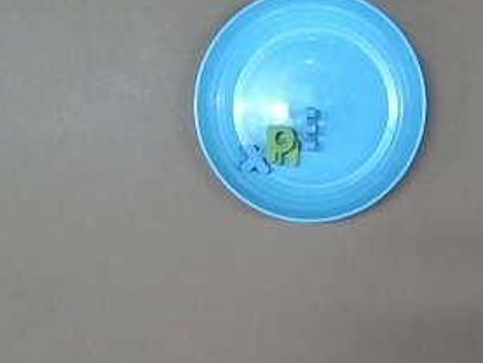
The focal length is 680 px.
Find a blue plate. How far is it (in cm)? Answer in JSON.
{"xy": [311, 84], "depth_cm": 59.5}
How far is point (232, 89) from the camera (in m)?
0.593
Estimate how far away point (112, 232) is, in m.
0.619
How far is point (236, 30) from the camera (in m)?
0.579
